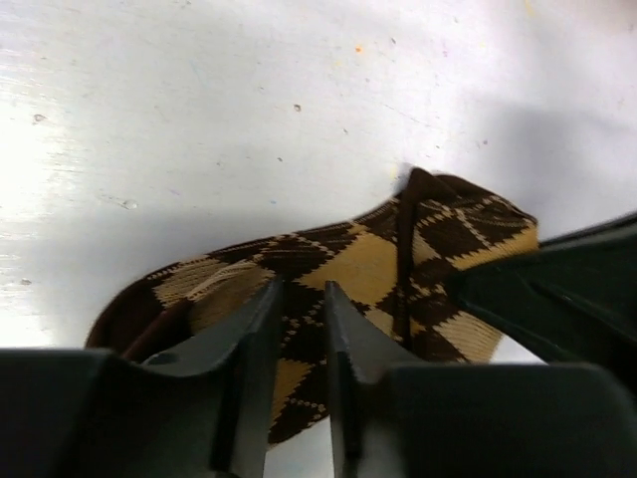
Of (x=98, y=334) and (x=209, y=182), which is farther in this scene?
(x=209, y=182)

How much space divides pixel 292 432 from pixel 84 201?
115mm

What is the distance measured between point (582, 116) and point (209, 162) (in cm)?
28.0

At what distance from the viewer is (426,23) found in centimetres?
19.5

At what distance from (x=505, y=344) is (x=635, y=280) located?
131 mm

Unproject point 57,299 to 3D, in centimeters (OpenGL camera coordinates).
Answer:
(-8.0, -1.8, -11.8)

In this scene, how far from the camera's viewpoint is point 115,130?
125 millimetres

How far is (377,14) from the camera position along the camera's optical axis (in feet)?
0.585

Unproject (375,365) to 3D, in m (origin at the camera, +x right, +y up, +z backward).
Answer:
(0.011, -0.023, -0.072)

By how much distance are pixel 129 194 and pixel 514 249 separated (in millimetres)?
143

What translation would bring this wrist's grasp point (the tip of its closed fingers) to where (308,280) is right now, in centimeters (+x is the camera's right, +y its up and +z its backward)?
(0.2, 0.2, -0.6)

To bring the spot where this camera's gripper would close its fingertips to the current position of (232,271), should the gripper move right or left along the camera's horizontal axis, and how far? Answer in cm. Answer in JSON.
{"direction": "left", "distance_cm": 2.4}

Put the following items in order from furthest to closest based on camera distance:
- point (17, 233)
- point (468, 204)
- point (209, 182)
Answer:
point (468, 204) → point (209, 182) → point (17, 233)

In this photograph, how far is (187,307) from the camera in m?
0.126

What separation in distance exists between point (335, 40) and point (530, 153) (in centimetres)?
15.6

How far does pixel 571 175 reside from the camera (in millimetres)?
279

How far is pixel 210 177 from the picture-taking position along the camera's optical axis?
0.464ft

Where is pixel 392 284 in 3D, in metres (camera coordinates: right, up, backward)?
(0.035, -0.020, -0.179)

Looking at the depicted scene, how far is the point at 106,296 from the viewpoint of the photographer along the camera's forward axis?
4.95 inches

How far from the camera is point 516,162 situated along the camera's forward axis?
9.50 inches

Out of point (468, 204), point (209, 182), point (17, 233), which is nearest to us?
point (17, 233)

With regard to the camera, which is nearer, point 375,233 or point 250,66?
point 250,66

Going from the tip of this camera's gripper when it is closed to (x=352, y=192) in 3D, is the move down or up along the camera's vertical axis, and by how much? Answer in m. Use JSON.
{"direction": "up", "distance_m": 0.040}

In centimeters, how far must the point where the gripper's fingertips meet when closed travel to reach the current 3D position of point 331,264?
1.9

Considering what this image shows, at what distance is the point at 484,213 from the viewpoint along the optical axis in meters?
0.163

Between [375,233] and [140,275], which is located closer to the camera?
[140,275]

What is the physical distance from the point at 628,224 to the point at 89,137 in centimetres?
19.1
